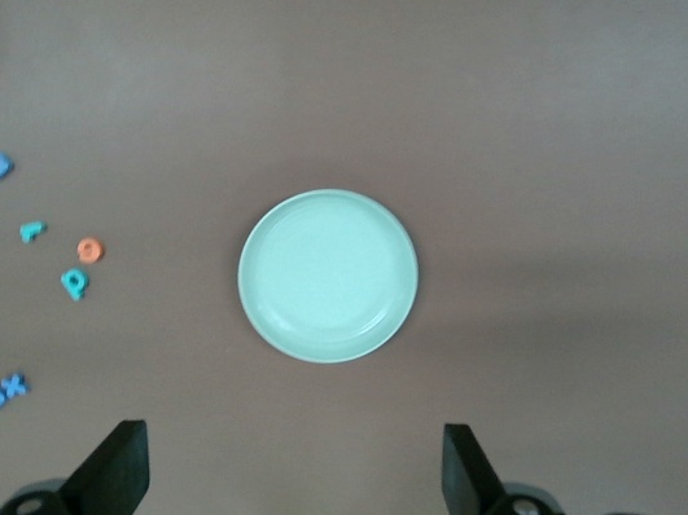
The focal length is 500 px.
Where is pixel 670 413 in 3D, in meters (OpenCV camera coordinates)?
(0.406, 0.194, 0.628)

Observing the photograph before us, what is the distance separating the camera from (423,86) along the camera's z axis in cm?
54.0

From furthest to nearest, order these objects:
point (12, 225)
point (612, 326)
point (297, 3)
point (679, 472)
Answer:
point (679, 472) > point (612, 326) > point (12, 225) > point (297, 3)

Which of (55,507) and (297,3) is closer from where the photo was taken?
(55,507)

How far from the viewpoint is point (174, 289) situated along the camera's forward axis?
58.3 centimetres

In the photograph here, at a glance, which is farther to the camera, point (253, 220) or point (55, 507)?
point (253, 220)

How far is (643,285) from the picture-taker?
1.946 feet

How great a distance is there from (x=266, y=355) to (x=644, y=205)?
47.1 cm

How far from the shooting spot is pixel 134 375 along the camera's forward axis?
1.984 feet

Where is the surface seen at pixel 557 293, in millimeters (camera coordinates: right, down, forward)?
(251, 42, 593)

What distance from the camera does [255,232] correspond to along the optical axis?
54.6cm

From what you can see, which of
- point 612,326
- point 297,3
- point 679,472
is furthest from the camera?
point 679,472

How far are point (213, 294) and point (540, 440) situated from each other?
44.4 centimetres

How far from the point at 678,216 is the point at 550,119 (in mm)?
191

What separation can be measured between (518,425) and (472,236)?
24.9 cm

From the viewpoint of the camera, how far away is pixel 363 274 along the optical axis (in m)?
0.577

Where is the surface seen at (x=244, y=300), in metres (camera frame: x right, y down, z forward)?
(-0.112, 0.048, 0.559)

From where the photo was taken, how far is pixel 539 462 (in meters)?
0.639

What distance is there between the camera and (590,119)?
1.811 ft

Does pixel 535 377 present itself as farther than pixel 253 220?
Yes

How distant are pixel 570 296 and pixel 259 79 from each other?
0.434 m

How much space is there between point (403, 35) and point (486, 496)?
19.94 inches

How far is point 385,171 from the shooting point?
55.9 centimetres
